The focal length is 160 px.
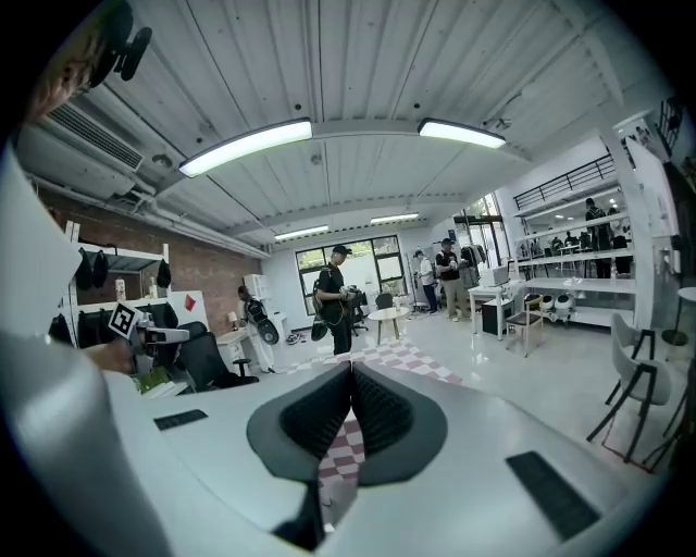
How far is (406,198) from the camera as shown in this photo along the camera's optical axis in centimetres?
370.6

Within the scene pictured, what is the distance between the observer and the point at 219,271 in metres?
3.162

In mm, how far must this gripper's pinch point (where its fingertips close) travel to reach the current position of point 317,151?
2595

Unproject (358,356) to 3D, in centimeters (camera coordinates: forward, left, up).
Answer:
(109.9, -5.4, -51.2)

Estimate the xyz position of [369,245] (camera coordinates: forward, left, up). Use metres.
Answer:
(5.457, -0.626, 1.271)

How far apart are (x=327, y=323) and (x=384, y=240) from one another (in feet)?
13.414

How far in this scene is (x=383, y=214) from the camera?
4.692 meters

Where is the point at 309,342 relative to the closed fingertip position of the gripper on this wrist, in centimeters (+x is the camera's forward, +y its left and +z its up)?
(408.6, 109.0, -152.1)

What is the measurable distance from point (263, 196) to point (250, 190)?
11.74 inches

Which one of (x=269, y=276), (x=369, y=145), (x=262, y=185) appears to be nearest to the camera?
(x=369, y=145)

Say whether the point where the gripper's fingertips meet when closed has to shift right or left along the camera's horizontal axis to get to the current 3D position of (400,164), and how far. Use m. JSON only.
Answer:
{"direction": "right", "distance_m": 0.873}

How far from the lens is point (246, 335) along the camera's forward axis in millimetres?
2813

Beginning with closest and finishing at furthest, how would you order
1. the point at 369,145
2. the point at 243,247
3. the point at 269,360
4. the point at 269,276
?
the point at 369,145 < the point at 269,360 < the point at 243,247 < the point at 269,276

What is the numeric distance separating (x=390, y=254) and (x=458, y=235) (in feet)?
9.565

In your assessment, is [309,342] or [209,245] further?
[309,342]

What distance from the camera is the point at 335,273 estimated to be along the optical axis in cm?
228.7

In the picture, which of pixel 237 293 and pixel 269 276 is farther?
pixel 269 276

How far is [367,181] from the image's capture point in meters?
2.841

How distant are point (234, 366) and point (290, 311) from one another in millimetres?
3148

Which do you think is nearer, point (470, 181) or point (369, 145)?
point (369, 145)

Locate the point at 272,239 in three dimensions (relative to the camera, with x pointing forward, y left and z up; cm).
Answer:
(496.7, 253.1, 139.9)

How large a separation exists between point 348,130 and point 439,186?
2.958 meters

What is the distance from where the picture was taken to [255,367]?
2.956 meters

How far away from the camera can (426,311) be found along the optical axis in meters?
4.799

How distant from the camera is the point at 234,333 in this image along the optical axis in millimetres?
2925

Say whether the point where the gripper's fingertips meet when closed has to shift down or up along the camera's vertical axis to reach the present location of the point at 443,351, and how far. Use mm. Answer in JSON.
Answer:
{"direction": "down", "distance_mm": 1063}

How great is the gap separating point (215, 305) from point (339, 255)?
284.5 cm
